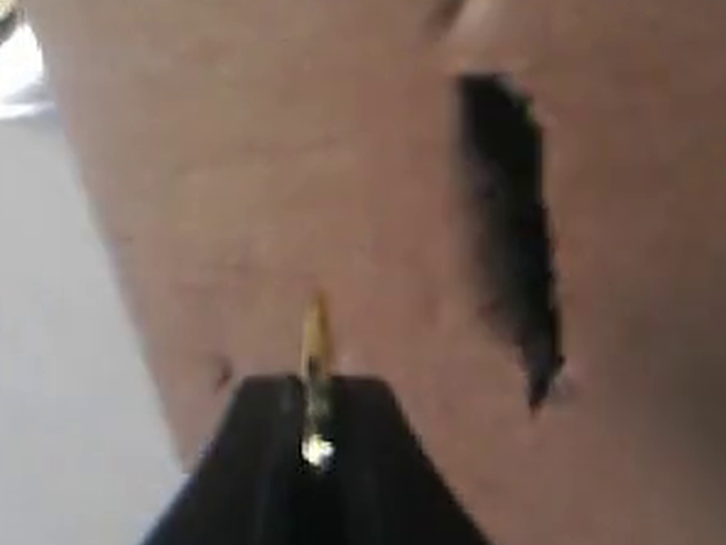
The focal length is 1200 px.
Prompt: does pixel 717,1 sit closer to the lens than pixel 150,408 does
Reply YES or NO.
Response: YES

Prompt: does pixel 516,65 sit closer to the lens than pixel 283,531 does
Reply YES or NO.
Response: NO

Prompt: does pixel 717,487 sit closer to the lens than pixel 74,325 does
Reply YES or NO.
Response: YES

